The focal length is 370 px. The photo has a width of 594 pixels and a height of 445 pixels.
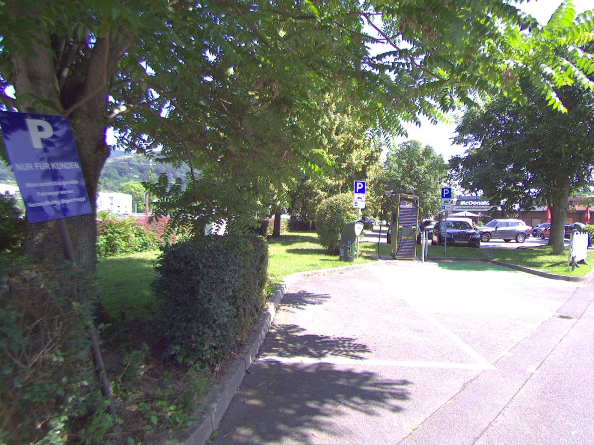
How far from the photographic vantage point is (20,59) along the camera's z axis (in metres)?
1.83

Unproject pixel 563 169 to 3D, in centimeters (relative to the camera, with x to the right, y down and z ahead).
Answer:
(992, -191, 1308)

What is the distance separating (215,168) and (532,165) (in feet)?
41.5

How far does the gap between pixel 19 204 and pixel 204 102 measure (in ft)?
3.75

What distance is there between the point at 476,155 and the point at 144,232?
44.6 ft

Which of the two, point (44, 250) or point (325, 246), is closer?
point (44, 250)

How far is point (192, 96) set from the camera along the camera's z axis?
236cm

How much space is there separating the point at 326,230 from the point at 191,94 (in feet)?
35.7

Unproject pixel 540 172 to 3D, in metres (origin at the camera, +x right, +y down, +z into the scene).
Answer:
(9.49, -1.86, 13.72)

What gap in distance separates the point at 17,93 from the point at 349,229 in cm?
957

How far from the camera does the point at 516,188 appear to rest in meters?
14.7

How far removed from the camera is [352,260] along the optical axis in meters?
11.8

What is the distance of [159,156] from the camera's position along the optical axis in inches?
202

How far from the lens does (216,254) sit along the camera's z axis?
320cm

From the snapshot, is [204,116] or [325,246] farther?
[325,246]

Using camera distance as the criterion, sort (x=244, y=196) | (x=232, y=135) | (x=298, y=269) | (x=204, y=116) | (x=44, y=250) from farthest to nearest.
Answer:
(x=298, y=269) → (x=244, y=196) → (x=232, y=135) → (x=204, y=116) → (x=44, y=250)

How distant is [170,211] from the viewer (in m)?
6.28

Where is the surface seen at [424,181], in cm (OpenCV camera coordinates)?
(1157, -358, 3249)

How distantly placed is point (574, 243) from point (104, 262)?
553 inches

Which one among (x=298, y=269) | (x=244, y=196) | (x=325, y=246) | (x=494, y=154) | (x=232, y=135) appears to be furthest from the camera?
(x=494, y=154)

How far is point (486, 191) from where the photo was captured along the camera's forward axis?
558 inches

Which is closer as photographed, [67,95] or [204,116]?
[67,95]

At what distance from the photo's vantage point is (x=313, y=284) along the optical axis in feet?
26.3
